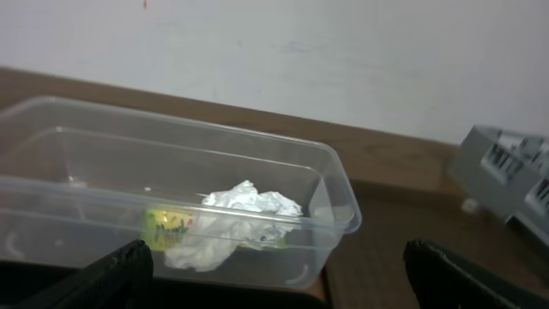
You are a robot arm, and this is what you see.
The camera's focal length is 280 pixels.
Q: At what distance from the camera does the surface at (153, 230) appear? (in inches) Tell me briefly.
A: Seen from the camera, the surface at (153, 230) lies at a depth of 9 in.
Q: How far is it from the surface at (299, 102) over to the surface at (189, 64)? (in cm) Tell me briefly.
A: The straight-line distance between the surface at (299, 102) and the surface at (189, 64) is 24 cm.
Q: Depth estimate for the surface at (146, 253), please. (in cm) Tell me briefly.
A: The camera sees the surface at (146, 253) at a depth of 10 cm.
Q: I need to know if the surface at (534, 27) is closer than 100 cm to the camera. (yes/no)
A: yes
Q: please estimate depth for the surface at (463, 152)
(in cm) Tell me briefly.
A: Relative to the camera, the surface at (463, 152) sits at a depth of 52 cm.
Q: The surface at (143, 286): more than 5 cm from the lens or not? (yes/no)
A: yes
